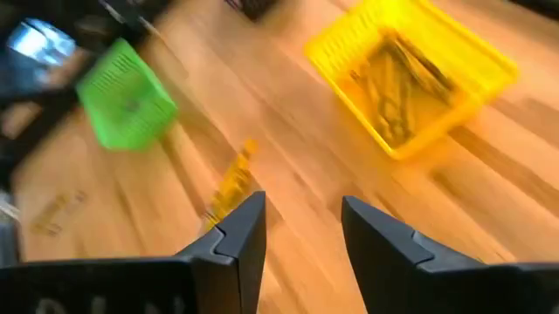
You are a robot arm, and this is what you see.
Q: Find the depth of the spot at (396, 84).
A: 29.6 centimeters
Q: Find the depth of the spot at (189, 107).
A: 42.3 centimeters
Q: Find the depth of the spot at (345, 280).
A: 26.7 centimeters
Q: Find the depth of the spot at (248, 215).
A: 8.2 centimeters
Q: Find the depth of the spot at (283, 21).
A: 39.9 centimeters
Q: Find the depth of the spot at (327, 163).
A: 30.9 centimeters
